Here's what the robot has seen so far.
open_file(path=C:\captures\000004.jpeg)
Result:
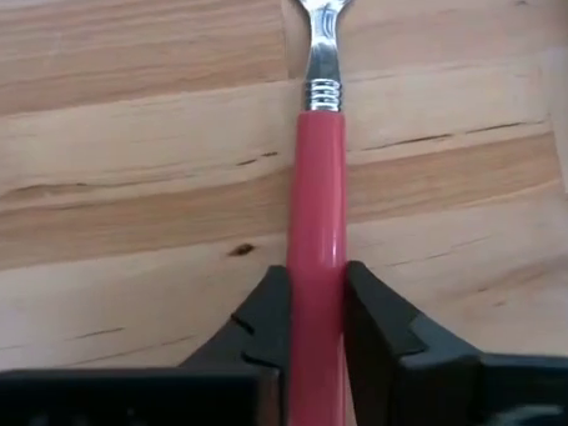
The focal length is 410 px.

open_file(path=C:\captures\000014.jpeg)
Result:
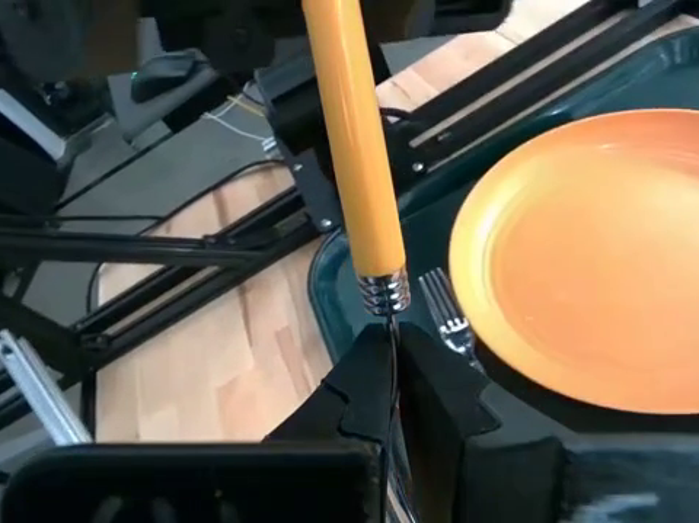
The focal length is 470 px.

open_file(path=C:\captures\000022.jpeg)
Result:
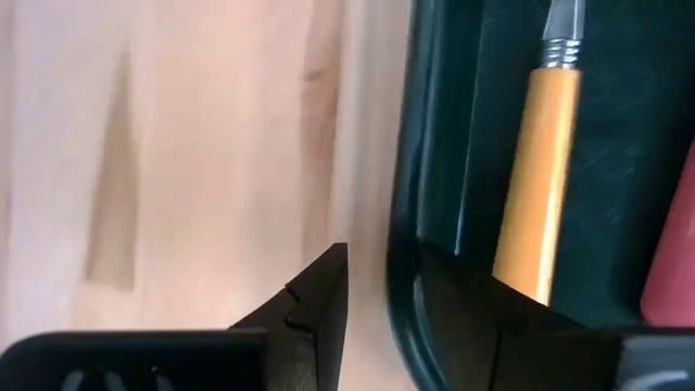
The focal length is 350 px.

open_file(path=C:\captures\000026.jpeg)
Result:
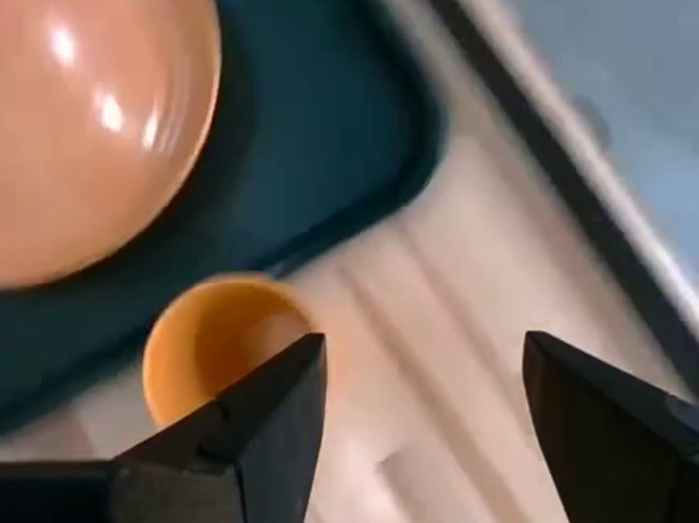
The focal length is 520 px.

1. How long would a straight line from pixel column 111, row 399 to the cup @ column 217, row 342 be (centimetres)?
~7.3 centimeters
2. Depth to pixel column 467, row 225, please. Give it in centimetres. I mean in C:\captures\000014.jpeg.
~38.0 centimeters
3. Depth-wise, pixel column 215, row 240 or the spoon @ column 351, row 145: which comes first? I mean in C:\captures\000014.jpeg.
the spoon @ column 351, row 145
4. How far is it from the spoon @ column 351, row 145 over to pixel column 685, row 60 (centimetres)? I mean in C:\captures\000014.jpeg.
~47.3 centimeters
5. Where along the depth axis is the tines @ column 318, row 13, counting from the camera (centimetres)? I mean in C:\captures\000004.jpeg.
~11.2 centimeters
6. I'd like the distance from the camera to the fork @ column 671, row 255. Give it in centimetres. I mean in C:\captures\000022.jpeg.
~9.9 centimeters
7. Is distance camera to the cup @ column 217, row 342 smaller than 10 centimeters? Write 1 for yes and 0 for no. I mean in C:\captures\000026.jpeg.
0
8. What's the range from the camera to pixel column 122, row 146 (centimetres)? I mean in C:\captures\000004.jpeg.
~10.8 centimeters
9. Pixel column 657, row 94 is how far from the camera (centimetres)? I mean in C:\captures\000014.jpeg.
~41.3 centimeters
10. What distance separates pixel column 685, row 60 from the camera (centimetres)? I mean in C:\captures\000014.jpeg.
~42.0 centimeters
